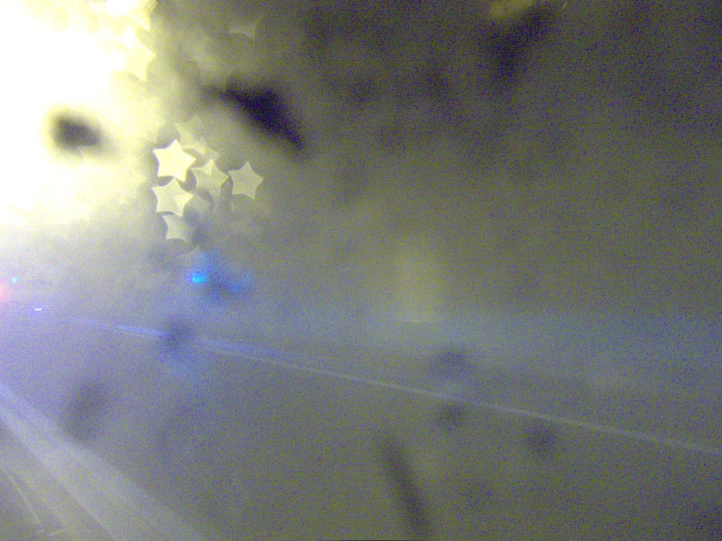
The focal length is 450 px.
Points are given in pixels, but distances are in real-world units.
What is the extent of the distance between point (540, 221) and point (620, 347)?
1931 mm

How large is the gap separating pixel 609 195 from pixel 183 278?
472 inches

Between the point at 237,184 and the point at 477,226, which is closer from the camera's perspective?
the point at 477,226

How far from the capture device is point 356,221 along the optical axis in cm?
883

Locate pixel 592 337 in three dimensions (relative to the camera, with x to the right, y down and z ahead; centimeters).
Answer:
(300, 85, 572)

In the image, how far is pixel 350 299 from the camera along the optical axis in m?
8.98

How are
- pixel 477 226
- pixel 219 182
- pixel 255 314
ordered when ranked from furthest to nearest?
pixel 219 182 > pixel 255 314 > pixel 477 226

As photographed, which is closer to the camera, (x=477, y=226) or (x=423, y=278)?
(x=477, y=226)

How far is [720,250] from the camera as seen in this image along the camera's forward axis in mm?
4911

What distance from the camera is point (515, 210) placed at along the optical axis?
6561 millimetres

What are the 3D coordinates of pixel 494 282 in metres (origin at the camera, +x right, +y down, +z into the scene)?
(2.04, 0.18, 6.79)

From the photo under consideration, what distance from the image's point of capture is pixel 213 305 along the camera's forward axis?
12405 mm

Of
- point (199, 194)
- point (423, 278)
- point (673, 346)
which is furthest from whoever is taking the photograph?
point (199, 194)

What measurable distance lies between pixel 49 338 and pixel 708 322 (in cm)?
1340

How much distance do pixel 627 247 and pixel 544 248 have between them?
3.45 feet

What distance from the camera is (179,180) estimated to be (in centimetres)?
1315

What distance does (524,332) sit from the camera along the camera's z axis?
20.9 ft

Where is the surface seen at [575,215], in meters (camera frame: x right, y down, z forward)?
(2.91, -0.72, 5.99)

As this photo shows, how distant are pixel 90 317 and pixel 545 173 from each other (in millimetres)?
15785

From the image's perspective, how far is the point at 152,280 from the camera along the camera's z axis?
1560 cm

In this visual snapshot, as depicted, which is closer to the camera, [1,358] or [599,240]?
[599,240]

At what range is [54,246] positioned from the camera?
2365cm

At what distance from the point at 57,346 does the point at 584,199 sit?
34.7ft
